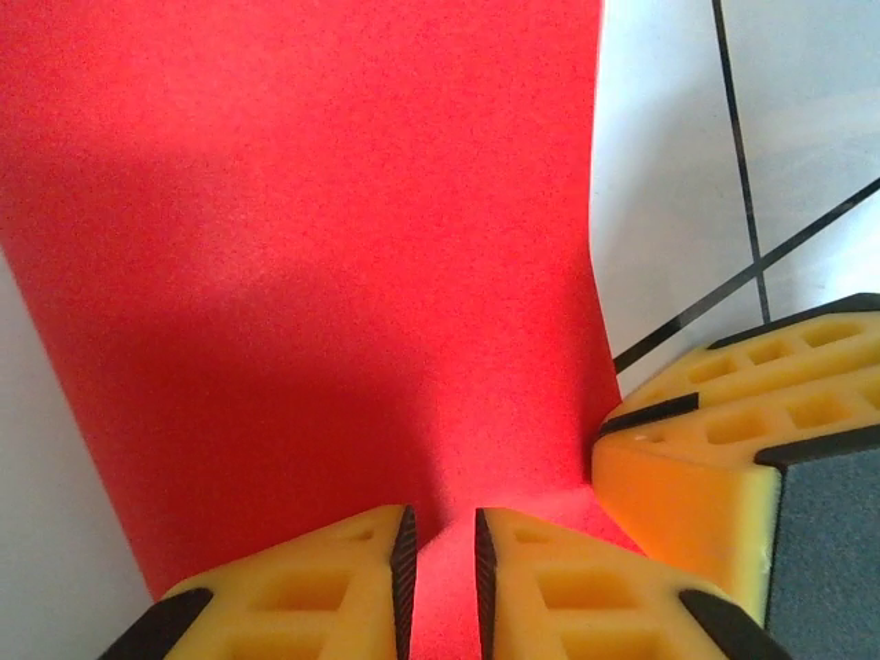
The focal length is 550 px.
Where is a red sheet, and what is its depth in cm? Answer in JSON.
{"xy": [294, 227], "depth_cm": 7.7}
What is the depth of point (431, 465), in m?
0.094
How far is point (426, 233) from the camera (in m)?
0.089
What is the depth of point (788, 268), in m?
0.162
